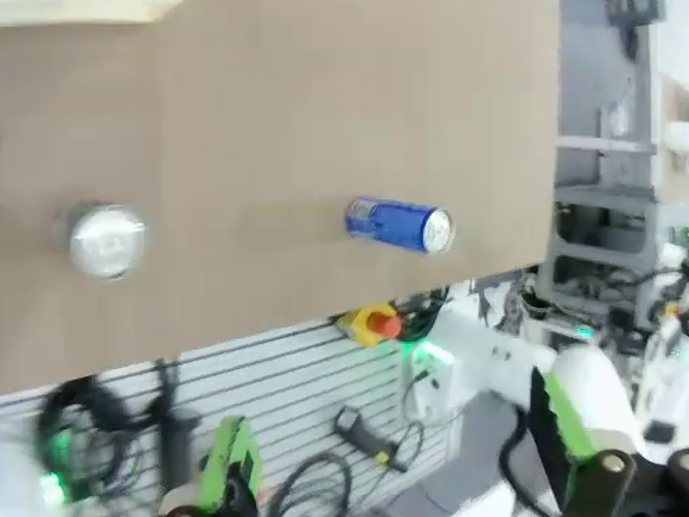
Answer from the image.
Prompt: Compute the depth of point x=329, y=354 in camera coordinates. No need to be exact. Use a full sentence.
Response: The estimated depth of point x=329, y=354 from the camera is 33 inches.

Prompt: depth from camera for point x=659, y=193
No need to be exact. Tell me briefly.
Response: The scene depth at point x=659, y=193 is 82 inches.

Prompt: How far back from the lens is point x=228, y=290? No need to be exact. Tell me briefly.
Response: In camera coordinates, point x=228, y=290 has a depth of 21 inches.

